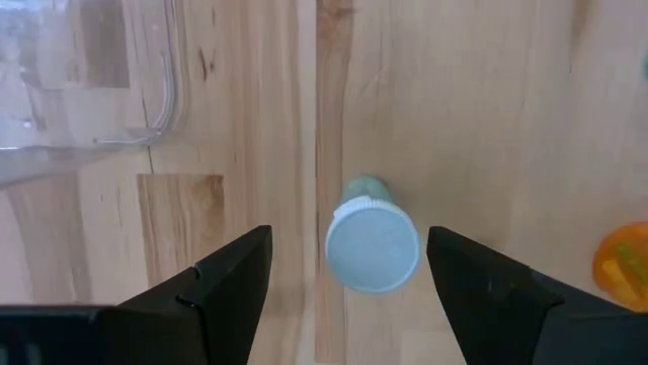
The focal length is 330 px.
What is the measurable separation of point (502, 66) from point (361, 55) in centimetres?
5.9

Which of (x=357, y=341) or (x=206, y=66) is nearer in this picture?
(x=206, y=66)

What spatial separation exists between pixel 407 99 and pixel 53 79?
163mm

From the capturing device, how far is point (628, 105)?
0.136 m

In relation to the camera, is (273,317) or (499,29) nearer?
(499,29)

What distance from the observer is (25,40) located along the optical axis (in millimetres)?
148

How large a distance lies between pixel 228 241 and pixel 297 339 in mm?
62

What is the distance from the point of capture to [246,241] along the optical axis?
0.294ft

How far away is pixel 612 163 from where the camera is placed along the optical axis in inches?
5.53

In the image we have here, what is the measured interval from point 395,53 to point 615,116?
0.096 metres

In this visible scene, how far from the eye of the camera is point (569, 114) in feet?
0.452

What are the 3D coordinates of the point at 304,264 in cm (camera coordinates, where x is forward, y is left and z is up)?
(16.0, 1.1, -3.8)

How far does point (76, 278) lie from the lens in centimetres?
17.1

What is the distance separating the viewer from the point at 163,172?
0.156m

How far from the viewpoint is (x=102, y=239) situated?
0.543 feet

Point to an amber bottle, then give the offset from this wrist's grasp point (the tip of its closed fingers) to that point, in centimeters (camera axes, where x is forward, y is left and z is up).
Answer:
(623, 266), offset (2.9, -11.7, -1.5)

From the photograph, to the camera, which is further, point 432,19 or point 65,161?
point 65,161

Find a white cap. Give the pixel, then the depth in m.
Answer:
[372,243], 0.101 m

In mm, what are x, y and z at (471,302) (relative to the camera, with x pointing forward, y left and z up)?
(80, -36, -29)
